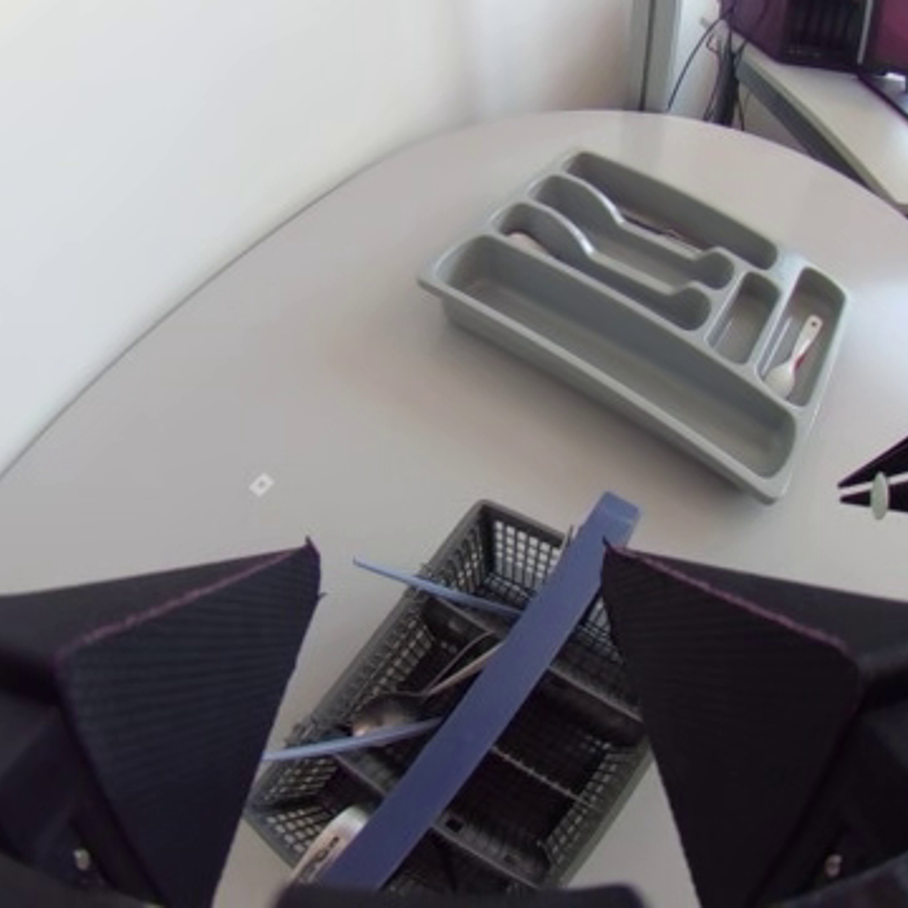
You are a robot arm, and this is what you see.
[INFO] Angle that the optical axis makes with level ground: 60 degrees
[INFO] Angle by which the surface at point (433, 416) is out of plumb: 90 degrees
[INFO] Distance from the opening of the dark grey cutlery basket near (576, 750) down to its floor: 4.1 inches
